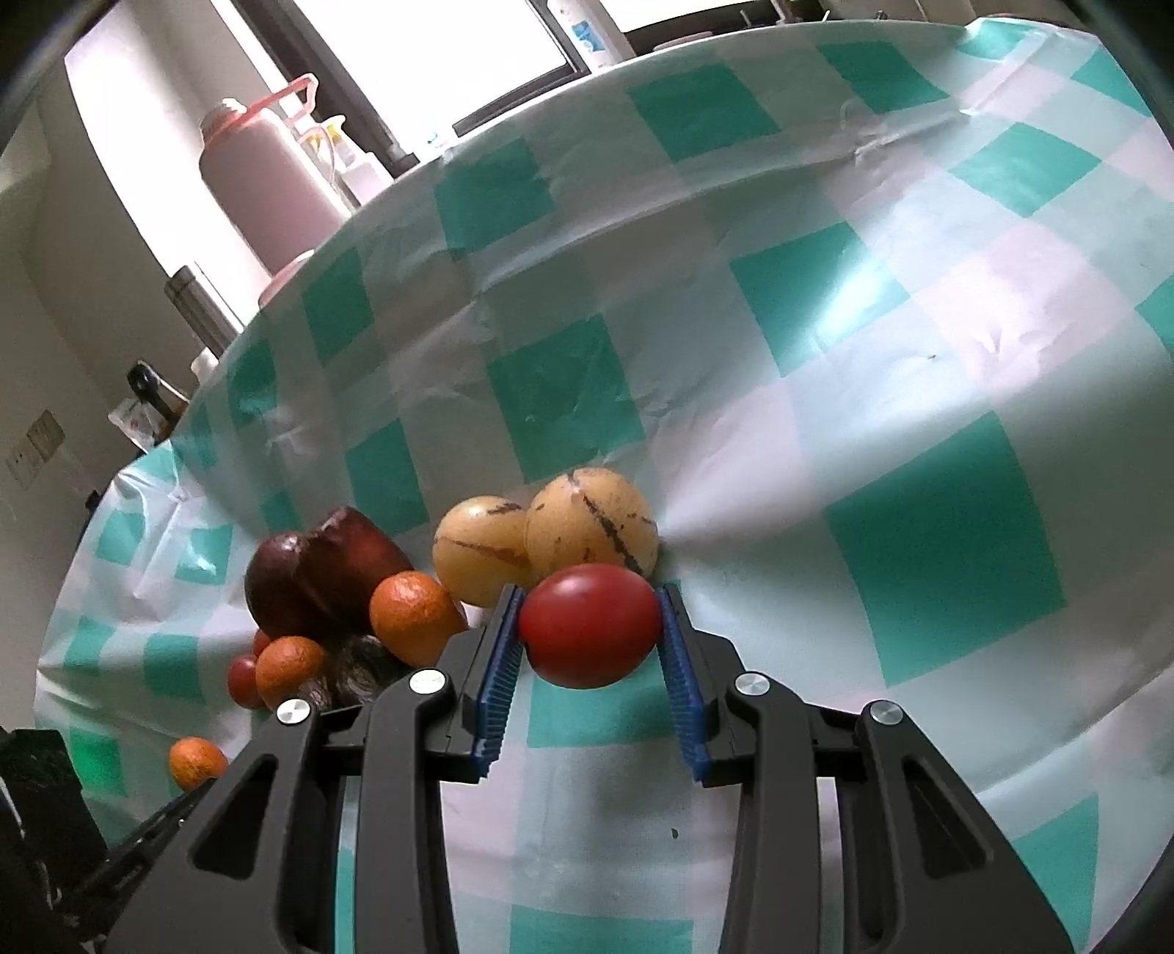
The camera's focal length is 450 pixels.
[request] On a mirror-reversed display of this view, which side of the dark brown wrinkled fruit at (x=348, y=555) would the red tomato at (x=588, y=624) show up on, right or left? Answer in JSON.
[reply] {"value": "left"}
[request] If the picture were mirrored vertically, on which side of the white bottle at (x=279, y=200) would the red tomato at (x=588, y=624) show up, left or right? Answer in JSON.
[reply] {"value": "right"}
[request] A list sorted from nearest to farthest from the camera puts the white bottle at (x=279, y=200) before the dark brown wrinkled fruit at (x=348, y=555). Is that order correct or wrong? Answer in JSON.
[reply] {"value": "wrong"}
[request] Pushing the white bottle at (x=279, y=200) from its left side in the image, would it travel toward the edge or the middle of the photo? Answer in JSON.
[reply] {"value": "the middle"}
